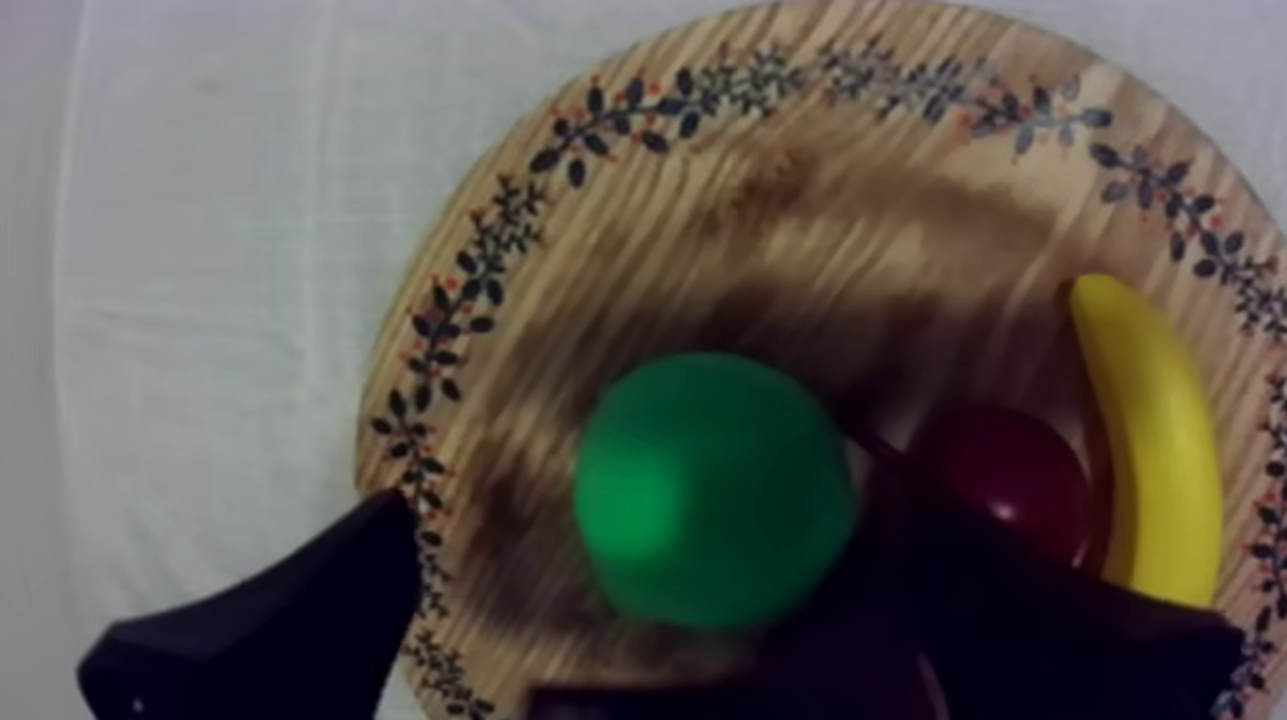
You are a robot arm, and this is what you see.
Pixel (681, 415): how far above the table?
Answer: 0.061 meters
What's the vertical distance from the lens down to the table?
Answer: 0.211 meters
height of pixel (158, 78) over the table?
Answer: 0.000 meters
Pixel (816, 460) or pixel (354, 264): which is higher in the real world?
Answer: pixel (816, 460)
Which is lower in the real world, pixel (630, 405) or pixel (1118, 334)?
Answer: pixel (1118, 334)
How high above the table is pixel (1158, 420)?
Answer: 0.035 meters
